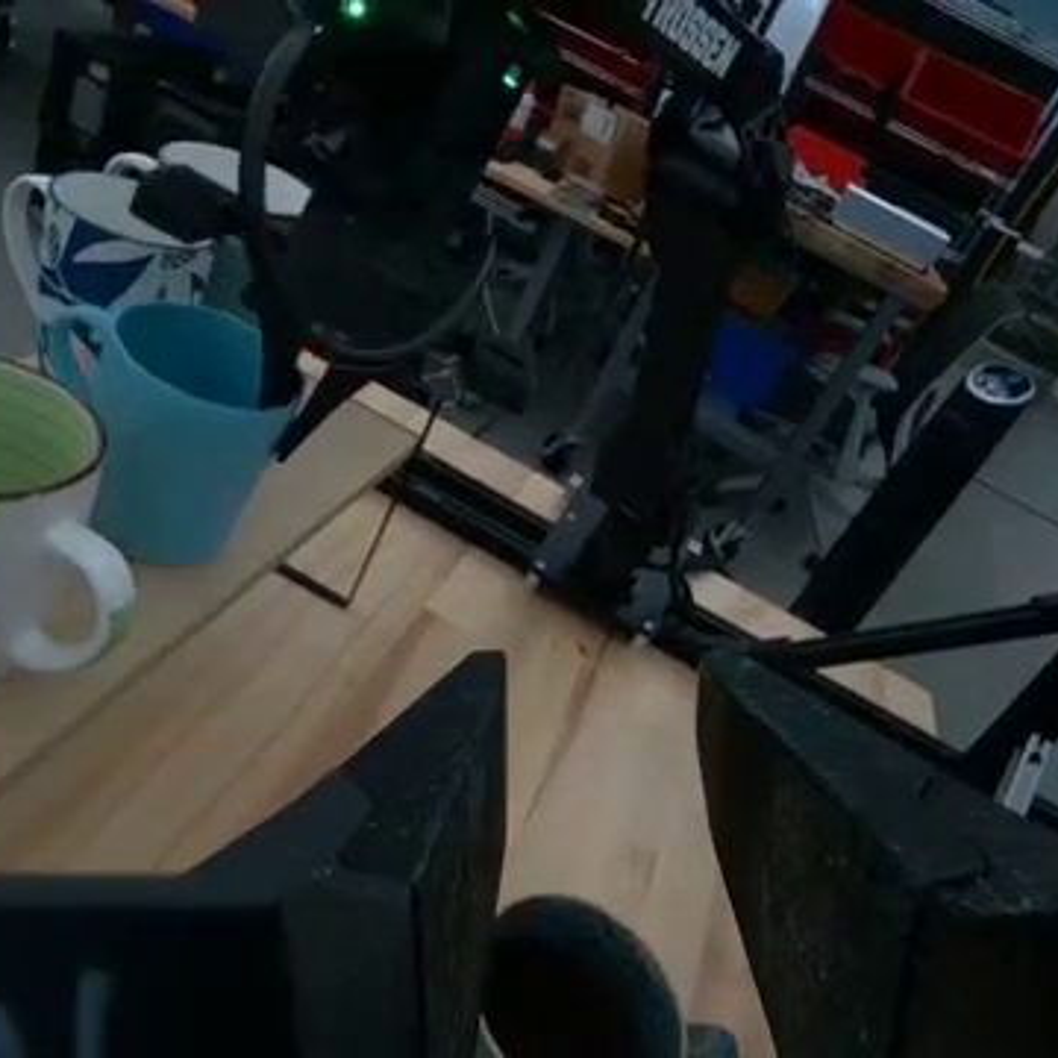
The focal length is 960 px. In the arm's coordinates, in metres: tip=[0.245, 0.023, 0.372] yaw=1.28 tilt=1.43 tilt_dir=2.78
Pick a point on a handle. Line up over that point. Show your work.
Handle: pixel (42, 656)
Going straight down, the gripper lands: below the picture
Offset right in the picture ≈ -0.109 m
Offset up in the picture ≈ 0.183 m
Picture right, in the arm's axes = (cos(yaw), sin(yaw)) = (cos(1.28), sin(1.28)) = (0.287, 0.958)
Picture up, in the arm's axes = (-sin(yaw), cos(yaw)) = (-0.958, 0.287)
Move = offset right × picture right + offset up × picture up = -0.109 × (0.287, 0.958) + 0.183 × (-0.958, 0.287) = (-0.207, -0.052) m
New position = tip + move = (0.245, 0.023) + (-0.207, -0.052) = (0.038, -0.029) m
Length of the move = √((-0.207)² + (-0.052)²) = 0.213 m
Lined up before the move (within 0.02 m)? 0.213 ≥ 0.02, so no
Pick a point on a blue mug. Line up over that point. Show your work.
Blue mug: pixel (166, 459)
Going straight down, the gripper lands: below the picture
Offset right in the picture ≈ -0.108 m
Offset up in the picture ≈ 0.288 m
Picture right, in the arm's axes = (cos(yaw), sin(yaw)) = (cos(1.28), sin(1.28)) = (0.287, 0.958)
Picture up, in the arm's axes = (-sin(yaw), cos(yaw)) = (-0.958, 0.287)
Move = offset right × picture right + offset up × picture up = -0.108 × (0.287, 0.958) + 0.288 × (-0.958, 0.287) = (-0.307, -0.021) m
New position = tip + move = (0.245, 0.023) + (-0.307, -0.021) = (-0.062, 0.002) m
Length of the move = √((-0.307)² + (-0.021)²) = 0.308 m
Lined up before the move (within 0.02 m)? 0.308 ≥ 0.02, so no
